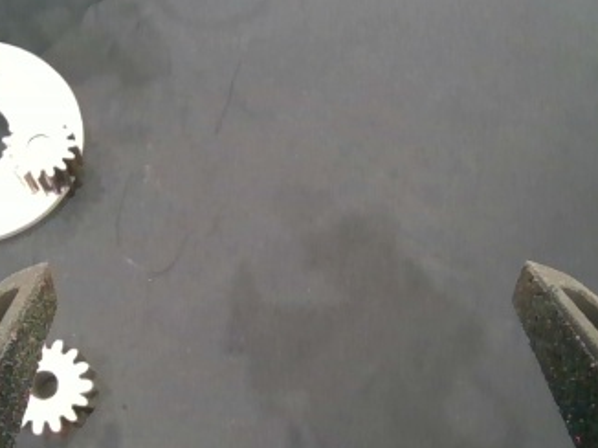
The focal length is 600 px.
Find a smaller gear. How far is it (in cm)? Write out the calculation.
Location: (44, 153)
Edges: (13, 166), (81, 157)
Size in the image = √((81 − 13)² + (166 − 157)²) = 69 px
Actual size ≈ 3.9 cm
Distance = focal length × actual size ÷ size in the image = 600 × 3.9 ÷ 69 = 33.9 cm
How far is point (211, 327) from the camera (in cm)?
36.1
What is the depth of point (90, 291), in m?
0.361
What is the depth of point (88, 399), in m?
0.343
